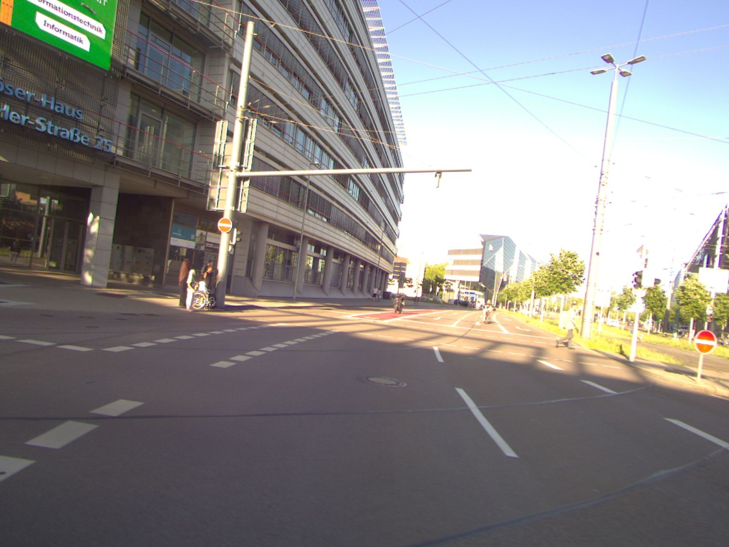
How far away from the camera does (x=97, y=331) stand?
7.64 meters

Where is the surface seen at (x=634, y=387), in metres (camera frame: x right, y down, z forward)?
(5.91, 2.40, 10.04)

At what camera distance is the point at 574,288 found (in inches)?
1316

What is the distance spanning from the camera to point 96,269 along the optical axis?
1732cm

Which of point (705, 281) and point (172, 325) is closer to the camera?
point (172, 325)

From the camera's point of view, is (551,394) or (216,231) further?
(216,231)

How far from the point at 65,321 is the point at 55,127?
30.6ft

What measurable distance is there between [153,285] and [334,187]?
17.9 meters

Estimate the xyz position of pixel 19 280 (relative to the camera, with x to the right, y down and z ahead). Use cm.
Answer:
(-1120, 22, 1415)

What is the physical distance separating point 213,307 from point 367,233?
34.4m

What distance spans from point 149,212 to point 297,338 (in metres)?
15.2

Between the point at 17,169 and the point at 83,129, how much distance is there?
16.4 ft

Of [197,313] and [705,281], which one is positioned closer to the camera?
[197,313]

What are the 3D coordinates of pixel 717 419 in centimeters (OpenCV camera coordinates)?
(605, 242, 792)

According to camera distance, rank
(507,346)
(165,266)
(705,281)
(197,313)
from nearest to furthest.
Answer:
1. (197,313)
2. (507,346)
3. (165,266)
4. (705,281)

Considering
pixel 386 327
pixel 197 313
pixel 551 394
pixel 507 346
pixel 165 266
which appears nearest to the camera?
pixel 551 394

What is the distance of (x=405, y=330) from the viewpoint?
16.7 m

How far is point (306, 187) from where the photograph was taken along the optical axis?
1175 inches

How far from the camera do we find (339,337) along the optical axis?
466 inches

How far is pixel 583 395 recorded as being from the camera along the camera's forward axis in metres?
7.99

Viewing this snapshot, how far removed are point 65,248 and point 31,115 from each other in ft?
30.9

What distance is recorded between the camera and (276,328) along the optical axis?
1209cm

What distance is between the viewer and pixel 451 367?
9.28 m
